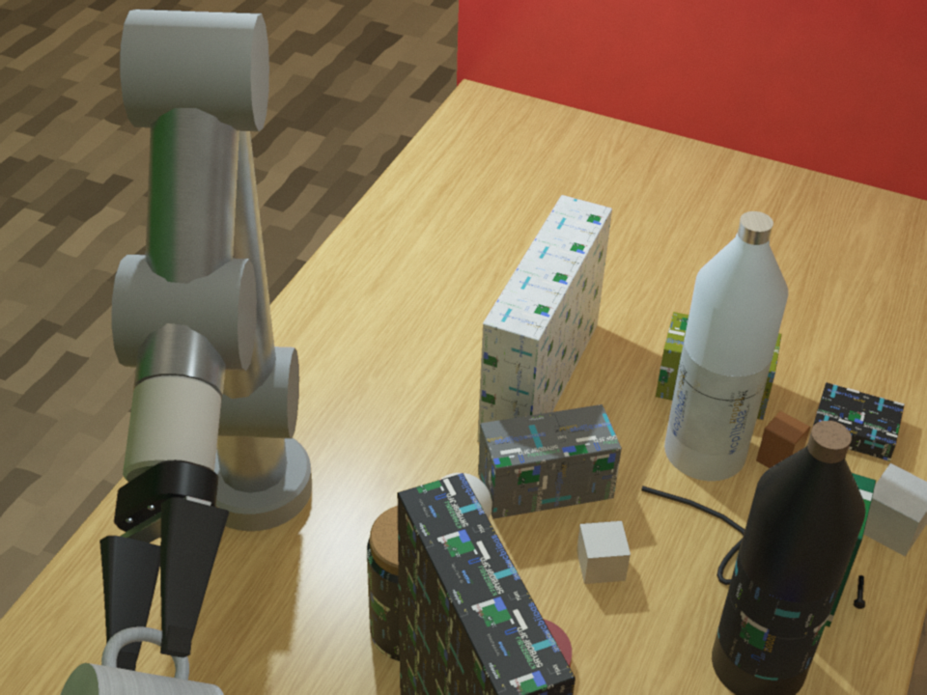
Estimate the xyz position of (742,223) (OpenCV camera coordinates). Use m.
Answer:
(0.255, -0.113, 1.196)

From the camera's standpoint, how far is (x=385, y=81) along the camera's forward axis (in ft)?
11.155

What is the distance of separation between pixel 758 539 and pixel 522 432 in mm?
318

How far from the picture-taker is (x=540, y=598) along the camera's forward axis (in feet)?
4.150

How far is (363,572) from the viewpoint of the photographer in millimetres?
1282

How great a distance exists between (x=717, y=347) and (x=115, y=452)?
1.498 m

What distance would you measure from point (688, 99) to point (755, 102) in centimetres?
9.4

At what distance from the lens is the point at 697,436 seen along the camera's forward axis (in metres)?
1.342

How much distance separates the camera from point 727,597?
45.58 inches

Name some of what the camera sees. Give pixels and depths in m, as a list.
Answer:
- cube [897, 510]: 1.286 m
- box [548, 460]: 1.292 m

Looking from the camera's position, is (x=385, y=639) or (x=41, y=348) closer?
(x=385, y=639)

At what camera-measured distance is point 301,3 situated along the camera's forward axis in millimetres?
3687

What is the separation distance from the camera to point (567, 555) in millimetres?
1304

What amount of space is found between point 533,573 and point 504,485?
0.091 meters

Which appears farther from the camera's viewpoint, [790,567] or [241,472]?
[241,472]

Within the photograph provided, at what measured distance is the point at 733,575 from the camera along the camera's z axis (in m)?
1.137

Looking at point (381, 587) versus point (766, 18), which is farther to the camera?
point (766, 18)

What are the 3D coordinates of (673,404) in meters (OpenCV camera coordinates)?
(0.219, 0.060, 1.363)
